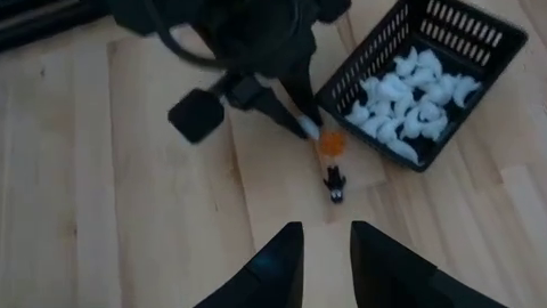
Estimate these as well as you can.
Input: What's the camera depth reading for point 132,180? (Unit: mm)
Output: around 396mm
Input: Can you tell how far point 398,292 is from the camera? (Unit: mm)
Output: around 71mm
Input: i need the depth for point 520,157
(Unit: mm)
Output: around 318mm
Input: When you look at this photo, can you tell me which of the two, point 427,233 or point 141,73, is positioned farther away from the camera that took it?
Output: point 141,73
Input: Please determine how far apart point 520,157 and point 427,233 are. (Unit: mm)
Output: around 108mm
Input: From this vantage point, how far off is point 370,275? (Unit: mm)
Output: around 87mm
Input: Tell me the distance from the viewpoint to point 300,153. (Unit: mm)
Output: around 366mm
